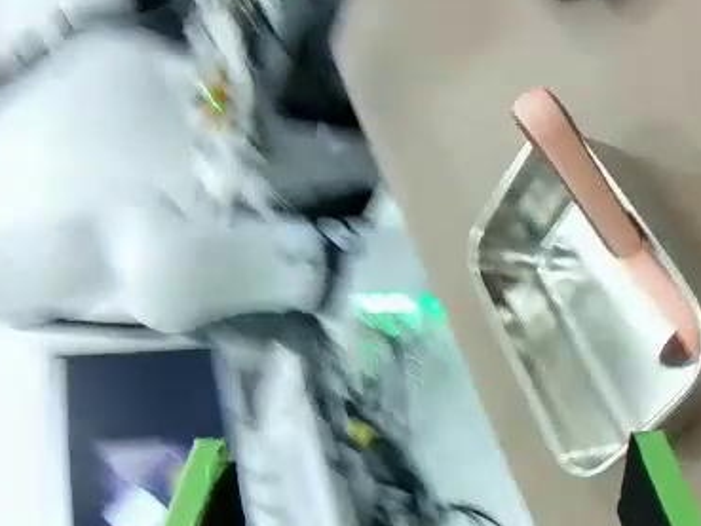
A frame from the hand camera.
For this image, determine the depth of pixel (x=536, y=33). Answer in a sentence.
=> The depth is 486 mm.
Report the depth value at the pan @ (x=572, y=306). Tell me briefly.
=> About 431 mm from the camera.
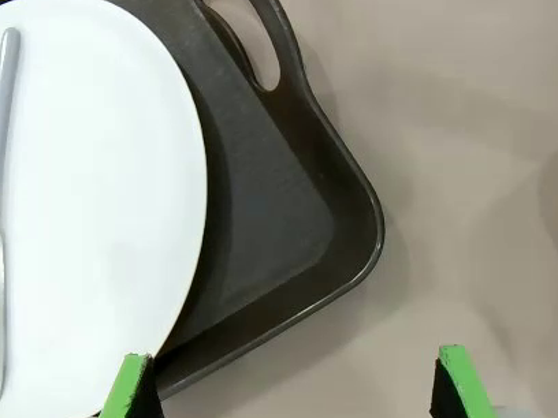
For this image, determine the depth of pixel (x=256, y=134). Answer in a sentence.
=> The depth is 252 mm.
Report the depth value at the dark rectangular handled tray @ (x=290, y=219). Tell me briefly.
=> About 242 mm from the camera.
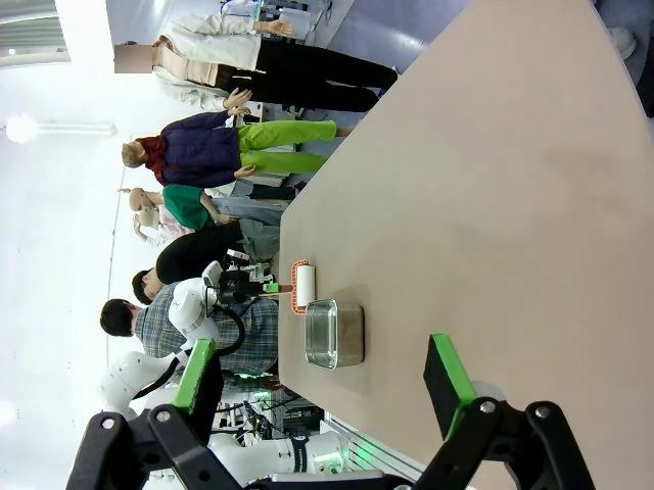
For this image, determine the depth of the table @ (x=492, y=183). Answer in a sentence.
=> The depth is 373 mm.
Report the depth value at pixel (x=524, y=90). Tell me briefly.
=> About 323 mm from the camera.
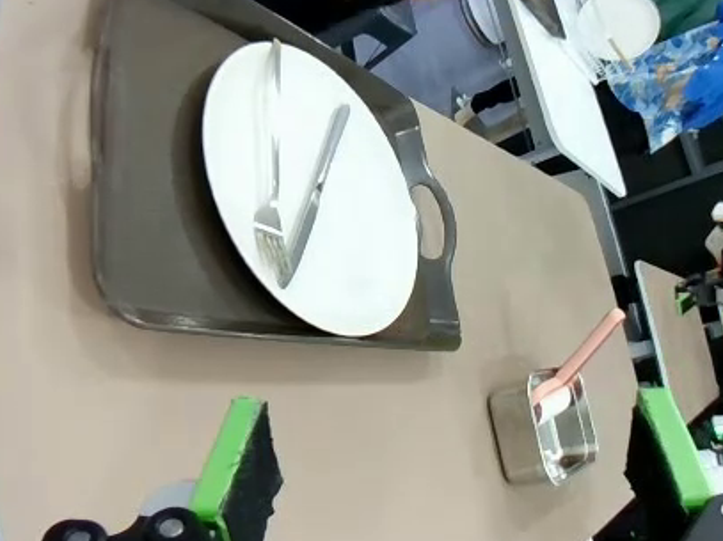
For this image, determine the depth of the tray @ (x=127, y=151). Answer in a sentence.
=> The depth is 398 mm.
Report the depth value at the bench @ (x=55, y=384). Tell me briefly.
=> About 320 mm from the camera.
